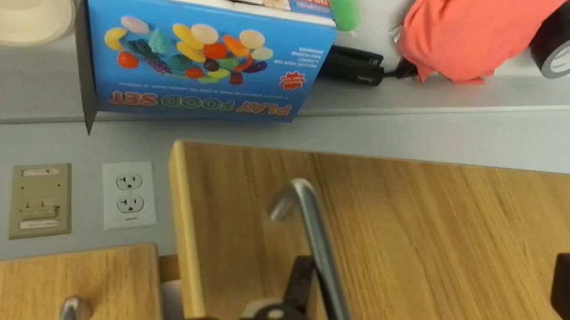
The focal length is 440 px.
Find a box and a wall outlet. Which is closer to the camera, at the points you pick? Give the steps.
Box: at (185, 58), depth: about 53.5 cm
Wall outlet: at (127, 177), depth: about 65.6 cm
Compare the depths: 53.5 < 65.6
Closer: box
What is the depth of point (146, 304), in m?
0.236
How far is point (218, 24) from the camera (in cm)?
50.1
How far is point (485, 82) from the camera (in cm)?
100.6
